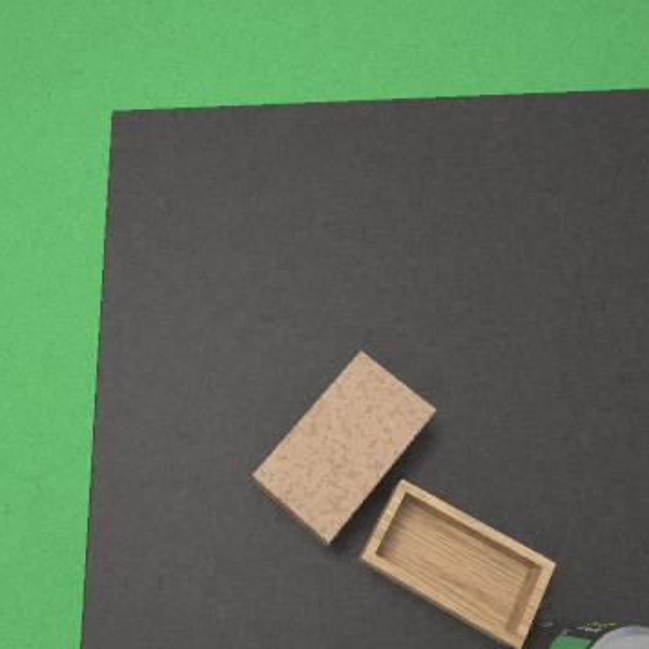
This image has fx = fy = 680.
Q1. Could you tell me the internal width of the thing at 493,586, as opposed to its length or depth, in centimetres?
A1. 4.7 cm

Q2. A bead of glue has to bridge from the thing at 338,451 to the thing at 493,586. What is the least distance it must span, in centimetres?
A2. 1.1 cm

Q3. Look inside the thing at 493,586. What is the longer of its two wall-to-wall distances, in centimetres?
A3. 10.0 cm

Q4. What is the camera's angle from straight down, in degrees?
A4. 22 degrees

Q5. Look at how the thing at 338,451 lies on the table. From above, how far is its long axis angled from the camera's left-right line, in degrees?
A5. 50 degrees

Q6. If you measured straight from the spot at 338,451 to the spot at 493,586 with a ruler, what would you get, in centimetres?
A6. 14.3 cm

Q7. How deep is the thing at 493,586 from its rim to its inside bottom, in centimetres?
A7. 2.9 cm

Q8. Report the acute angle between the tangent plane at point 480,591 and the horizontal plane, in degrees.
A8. 0 degrees

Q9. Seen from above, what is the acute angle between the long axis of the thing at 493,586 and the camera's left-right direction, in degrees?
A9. 28 degrees

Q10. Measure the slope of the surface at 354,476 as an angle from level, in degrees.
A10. 0 degrees

